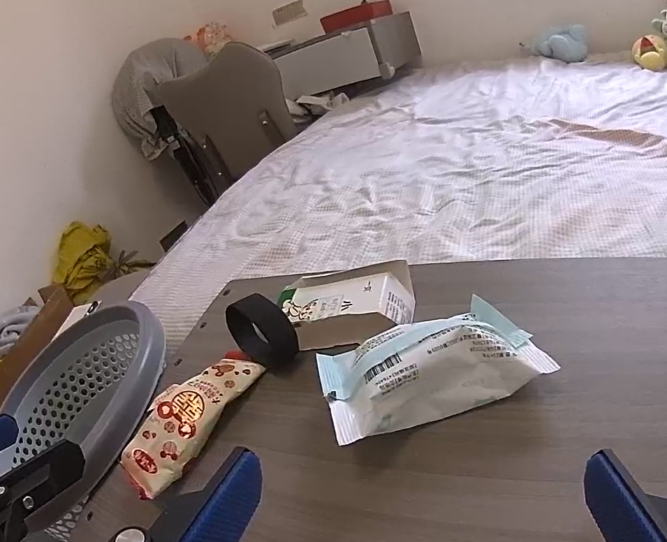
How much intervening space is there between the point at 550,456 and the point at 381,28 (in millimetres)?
1453

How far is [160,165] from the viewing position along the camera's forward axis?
1.742m

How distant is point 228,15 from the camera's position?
1804mm

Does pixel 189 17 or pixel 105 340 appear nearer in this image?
pixel 105 340

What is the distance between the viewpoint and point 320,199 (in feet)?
2.482

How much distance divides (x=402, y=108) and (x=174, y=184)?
112.8 cm

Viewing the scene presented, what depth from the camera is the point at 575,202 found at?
47.4 centimetres

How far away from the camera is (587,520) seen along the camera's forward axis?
0.125m

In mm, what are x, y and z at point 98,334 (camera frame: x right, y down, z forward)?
(-283, 62, 451)

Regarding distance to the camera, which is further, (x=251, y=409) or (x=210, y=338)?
(x=210, y=338)

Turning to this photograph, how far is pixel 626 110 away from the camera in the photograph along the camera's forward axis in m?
0.707

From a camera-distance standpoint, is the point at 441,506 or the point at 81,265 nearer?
the point at 441,506

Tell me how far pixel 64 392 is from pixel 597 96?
1.147 metres

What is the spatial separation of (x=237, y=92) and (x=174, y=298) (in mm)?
886

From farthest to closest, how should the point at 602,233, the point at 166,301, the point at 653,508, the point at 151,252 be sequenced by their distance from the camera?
the point at 151,252 > the point at 166,301 > the point at 602,233 > the point at 653,508

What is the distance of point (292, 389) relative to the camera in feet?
0.843

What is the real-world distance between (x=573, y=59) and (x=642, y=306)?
1352 mm

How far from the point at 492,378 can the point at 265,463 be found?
0.428 ft

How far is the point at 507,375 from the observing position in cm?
18.1

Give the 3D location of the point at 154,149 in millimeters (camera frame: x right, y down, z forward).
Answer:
(-726, -494, 1560)

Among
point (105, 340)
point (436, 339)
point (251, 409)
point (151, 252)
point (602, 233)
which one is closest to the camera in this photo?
point (436, 339)

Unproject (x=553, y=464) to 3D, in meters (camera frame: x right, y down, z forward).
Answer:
(0.092, 0.082, 0.152)

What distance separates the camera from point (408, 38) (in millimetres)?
1492
